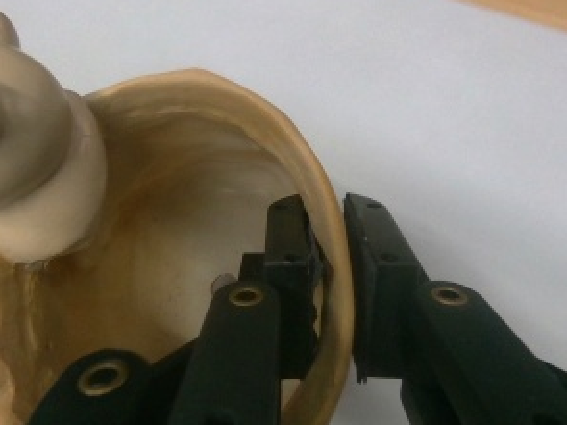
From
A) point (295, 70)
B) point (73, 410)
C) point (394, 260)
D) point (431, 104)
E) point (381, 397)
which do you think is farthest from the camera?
point (295, 70)

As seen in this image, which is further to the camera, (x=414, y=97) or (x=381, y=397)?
(x=414, y=97)

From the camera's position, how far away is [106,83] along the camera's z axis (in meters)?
0.23

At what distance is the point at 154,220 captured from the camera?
12.8 cm

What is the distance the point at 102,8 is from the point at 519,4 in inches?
10.36

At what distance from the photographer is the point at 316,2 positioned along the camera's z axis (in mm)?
246

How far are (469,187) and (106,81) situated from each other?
0.654ft

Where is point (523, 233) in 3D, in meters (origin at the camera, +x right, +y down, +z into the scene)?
(0.098, 0.009, 0.169)

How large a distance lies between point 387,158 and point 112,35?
0.18 metres

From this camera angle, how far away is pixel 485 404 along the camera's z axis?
0.158 feet

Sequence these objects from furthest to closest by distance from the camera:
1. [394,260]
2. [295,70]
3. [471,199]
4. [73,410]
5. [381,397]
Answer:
[295,70] > [471,199] > [381,397] > [394,260] > [73,410]

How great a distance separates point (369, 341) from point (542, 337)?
110 mm

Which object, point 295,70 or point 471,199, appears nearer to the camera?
point 471,199

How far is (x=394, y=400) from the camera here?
0.483ft

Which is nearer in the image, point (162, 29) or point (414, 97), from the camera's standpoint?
point (414, 97)

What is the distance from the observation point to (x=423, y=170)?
0.19 m

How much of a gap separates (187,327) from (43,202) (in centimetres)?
7.5

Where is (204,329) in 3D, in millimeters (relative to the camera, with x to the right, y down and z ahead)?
(-12, 18, 63)

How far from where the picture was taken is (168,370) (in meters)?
0.06

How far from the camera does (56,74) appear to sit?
24.3 cm

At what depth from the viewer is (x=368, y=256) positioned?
0.08 metres

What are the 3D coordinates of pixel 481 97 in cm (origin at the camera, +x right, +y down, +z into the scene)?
(9.6, -5.6, 20.2)

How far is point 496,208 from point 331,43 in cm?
12.4
